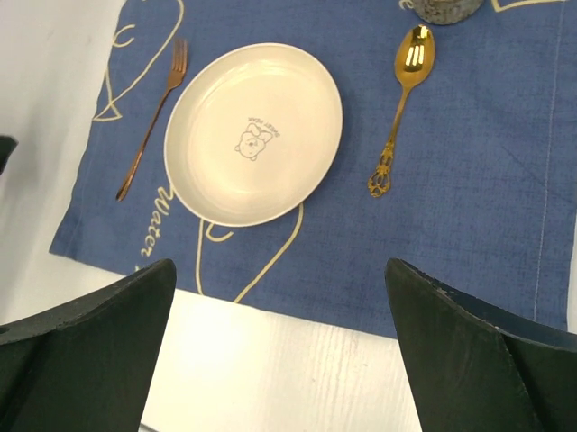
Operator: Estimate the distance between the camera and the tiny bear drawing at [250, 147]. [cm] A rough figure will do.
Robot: 38 centimeters
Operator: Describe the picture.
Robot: A white plate with a small bear drawing sits on a dark blue cloth between a fork and a gold-coloured spoon, with two dark gripper fingers in the foreground.
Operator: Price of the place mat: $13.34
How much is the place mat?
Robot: $13.34
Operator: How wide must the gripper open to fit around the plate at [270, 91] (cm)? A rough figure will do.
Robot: 20 centimeters
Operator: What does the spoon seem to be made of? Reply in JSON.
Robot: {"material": "metal"}
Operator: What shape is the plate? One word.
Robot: Oval
